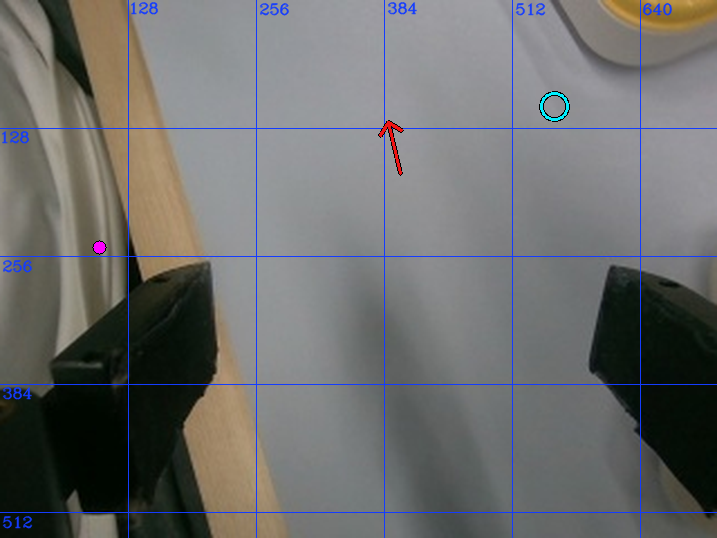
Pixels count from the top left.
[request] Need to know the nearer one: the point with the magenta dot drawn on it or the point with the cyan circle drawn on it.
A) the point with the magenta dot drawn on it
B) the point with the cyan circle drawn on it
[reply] B) the point with the cyan circle drawn on it
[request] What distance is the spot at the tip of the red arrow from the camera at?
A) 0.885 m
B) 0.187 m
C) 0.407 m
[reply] B) 0.187 m
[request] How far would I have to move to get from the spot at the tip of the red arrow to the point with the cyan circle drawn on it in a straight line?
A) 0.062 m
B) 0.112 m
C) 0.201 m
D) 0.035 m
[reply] A) 0.062 m
